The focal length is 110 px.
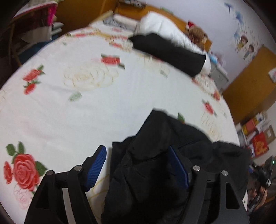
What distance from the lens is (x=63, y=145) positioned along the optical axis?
0.178 metres

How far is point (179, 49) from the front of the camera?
56.7cm

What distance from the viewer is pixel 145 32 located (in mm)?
678

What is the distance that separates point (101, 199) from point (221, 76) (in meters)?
1.719

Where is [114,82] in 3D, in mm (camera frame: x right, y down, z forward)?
(-71, -119, 333)

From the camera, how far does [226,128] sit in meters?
0.509

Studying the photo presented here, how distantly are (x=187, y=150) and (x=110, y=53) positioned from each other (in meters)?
0.516

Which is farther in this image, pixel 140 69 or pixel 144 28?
pixel 144 28

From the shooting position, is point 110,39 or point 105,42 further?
point 110,39

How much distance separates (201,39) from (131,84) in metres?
1.360

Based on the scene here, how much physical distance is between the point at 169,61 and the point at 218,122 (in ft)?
1.596

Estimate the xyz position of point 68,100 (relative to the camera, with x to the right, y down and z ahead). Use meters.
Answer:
(-0.181, -0.047, 0.238)

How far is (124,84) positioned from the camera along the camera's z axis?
1.127ft

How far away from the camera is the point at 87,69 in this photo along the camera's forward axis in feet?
1.077

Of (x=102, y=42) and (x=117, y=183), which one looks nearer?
(x=117, y=183)

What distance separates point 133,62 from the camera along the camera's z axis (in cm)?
45.4

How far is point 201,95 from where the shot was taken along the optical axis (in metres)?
0.571
